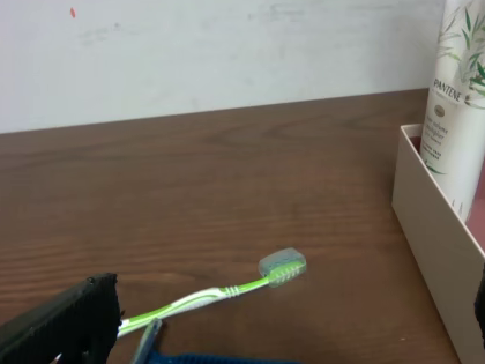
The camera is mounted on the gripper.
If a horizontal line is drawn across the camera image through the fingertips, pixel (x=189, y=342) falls below it.
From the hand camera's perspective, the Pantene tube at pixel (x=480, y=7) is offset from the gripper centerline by 53 mm up.
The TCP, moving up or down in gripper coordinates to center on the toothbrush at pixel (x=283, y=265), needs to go 149 mm down.
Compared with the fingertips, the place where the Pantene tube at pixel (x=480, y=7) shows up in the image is higher.
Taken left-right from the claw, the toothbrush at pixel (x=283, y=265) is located 6 mm to the left.
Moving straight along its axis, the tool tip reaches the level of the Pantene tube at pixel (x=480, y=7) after 192 mm.
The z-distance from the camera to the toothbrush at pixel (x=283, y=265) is 317 mm.
